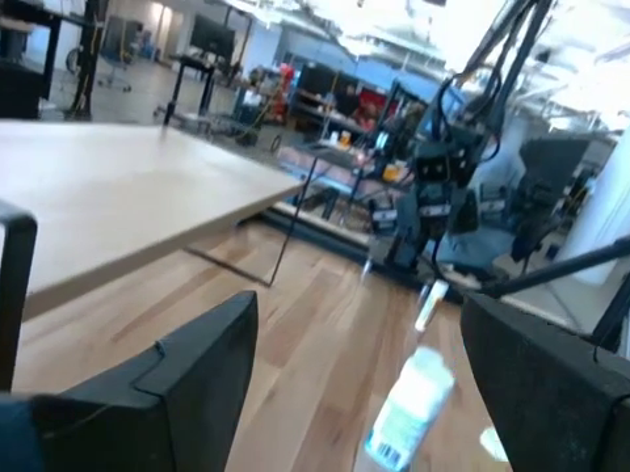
more distant of the spot at column 374, row 413 / the spot at column 84, row 283 ... the spot at column 374, row 413
proximity winner the spot at column 303, row 155 vs the spot at column 341, row 93 ... the spot at column 303, row 155
the spot at column 608, row 328 camera range ... 67.8cm
the spot at column 19, row 216 depth from viewpoint ... 14.0cm
